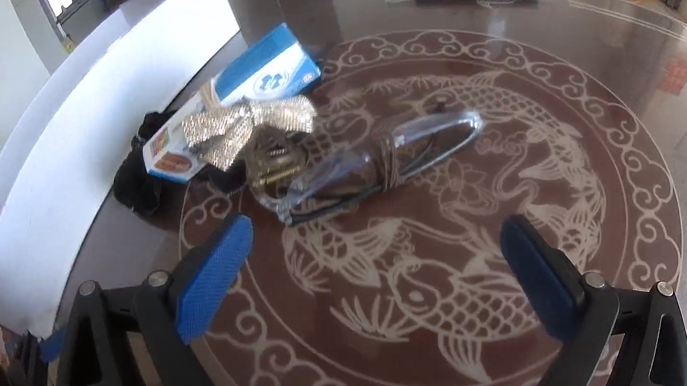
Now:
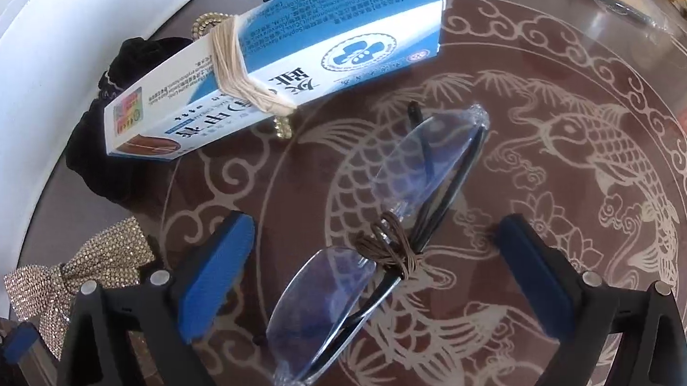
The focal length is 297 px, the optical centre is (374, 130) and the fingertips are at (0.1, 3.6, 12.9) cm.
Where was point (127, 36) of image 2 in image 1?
[145, 112]
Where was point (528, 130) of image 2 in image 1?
[405, 108]
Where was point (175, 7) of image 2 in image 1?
[174, 93]
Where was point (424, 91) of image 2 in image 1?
[331, 106]
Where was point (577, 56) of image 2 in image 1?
[452, 49]
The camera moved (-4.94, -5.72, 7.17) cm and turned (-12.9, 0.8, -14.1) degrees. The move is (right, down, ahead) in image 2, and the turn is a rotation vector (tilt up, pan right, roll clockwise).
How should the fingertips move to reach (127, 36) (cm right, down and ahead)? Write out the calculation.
In image 1: (145, 112)
Lens distortion: too large to triangulate
Estimated depth ~ 15.2 cm
Right of the camera ~ -18.1 cm
Down from the camera ~ -6.8 cm
Offset = (right, down, depth) - fingertips = (-18.1, -6.8, 15.2) - (0.1, 3.6, 12.9) = (-18.2, -10.4, 2.3) cm
Is that point where the fingertips would close? no
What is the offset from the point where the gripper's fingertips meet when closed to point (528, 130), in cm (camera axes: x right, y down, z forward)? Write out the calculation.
In image 1: (405, 108)
Lens distortion: too large to triangulate
Estimated depth ~ 13.5 cm
Right of the camera ~ 7.8 cm
Down from the camera ~ 0.0 cm
Offset = (right, down, depth) - fingertips = (7.8, 0.0, 13.5) - (0.1, 3.6, 12.9) = (7.7, -3.6, 0.6) cm
Is that point where the fingertips would close? no
